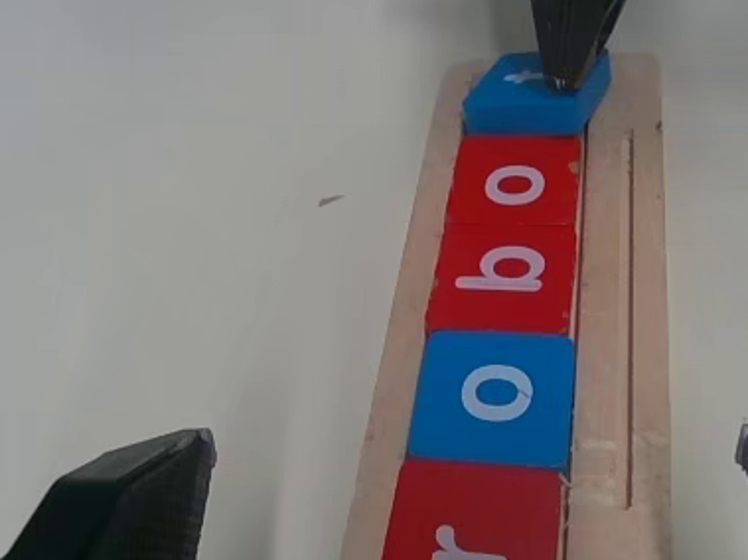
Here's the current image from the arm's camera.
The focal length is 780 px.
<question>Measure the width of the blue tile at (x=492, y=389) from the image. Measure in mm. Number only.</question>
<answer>27</answer>
